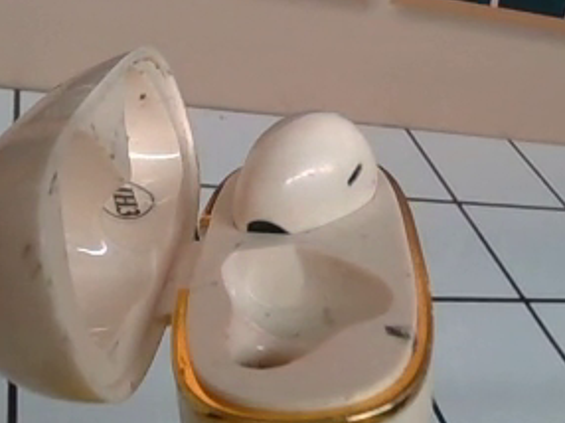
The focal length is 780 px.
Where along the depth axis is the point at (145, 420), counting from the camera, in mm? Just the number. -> 340
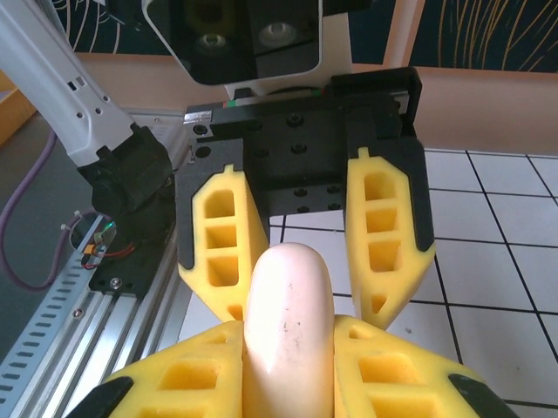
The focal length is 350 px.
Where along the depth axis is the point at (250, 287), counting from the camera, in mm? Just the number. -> 89
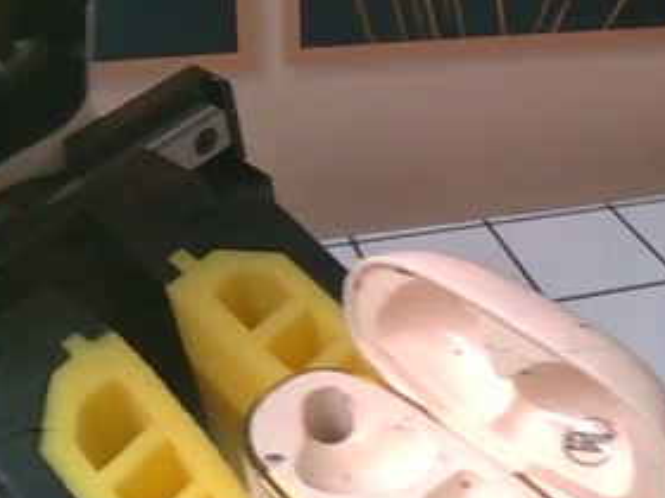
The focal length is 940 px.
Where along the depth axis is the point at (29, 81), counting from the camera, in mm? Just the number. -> 133
